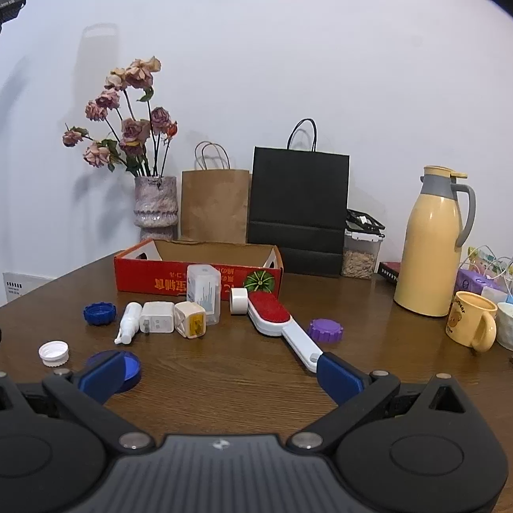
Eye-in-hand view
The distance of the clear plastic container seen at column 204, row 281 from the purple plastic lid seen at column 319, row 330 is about 188 millimetres.
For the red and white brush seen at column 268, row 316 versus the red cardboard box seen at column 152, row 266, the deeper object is the red cardboard box.
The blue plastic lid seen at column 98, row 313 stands 22 millimetres high.
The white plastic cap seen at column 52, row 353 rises 17 millimetres from the table.
